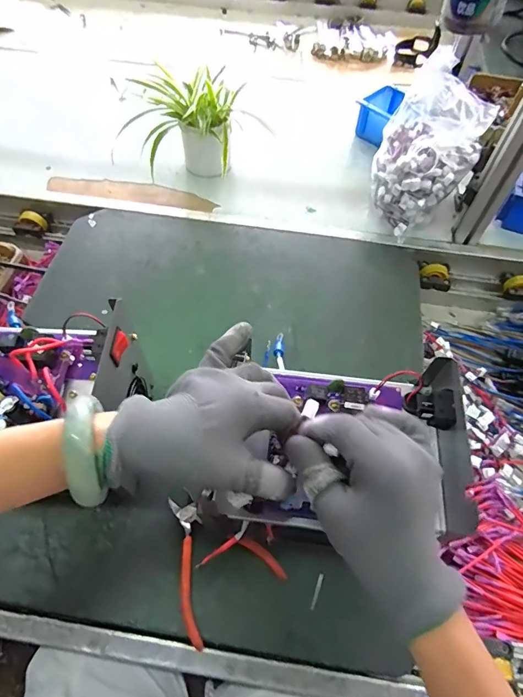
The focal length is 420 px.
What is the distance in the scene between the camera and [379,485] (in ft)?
0.839

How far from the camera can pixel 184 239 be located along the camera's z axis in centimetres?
71.5

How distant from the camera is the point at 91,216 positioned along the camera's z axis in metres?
0.740

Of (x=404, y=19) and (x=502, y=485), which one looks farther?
(x=404, y=19)

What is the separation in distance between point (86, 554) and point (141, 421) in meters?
0.289

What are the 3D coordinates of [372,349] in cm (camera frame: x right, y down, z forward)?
(16.4, 0.2, 61.5)

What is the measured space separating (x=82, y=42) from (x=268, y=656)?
63.98 inches

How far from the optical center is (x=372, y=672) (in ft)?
1.343

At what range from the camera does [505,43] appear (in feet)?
3.720

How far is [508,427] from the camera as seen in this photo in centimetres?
61.5

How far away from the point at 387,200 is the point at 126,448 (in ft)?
2.033

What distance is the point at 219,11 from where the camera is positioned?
1.378 metres

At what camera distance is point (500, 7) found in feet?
1.396

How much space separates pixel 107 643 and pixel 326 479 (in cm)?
32.4

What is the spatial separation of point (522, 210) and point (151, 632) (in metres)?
0.817

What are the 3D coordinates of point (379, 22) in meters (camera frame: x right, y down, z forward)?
(0.377, -1.039, 1.336)

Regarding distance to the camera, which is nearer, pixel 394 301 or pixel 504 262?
pixel 394 301

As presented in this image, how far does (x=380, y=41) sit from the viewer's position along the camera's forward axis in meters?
1.326

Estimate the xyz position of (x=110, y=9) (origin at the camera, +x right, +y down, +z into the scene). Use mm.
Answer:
(-490, -1101, 1359)

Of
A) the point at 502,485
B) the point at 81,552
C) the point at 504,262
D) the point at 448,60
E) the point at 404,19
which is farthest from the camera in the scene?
the point at 404,19

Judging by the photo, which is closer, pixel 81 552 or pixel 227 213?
pixel 81 552

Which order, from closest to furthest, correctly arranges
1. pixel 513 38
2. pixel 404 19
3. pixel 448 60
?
pixel 448 60, pixel 513 38, pixel 404 19

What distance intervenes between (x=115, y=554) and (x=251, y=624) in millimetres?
166
